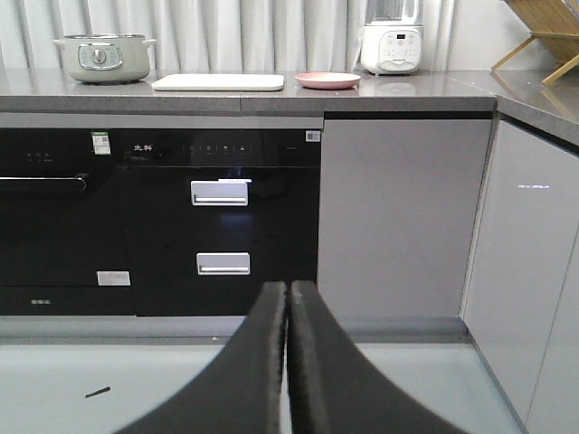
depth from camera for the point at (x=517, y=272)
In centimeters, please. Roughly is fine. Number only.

109

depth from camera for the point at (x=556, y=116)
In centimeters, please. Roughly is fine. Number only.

92

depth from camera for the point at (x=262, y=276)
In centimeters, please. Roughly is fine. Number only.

142

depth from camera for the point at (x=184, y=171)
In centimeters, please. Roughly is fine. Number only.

128

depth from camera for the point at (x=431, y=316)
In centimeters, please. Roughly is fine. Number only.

148

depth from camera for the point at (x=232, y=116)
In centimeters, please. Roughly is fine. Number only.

122

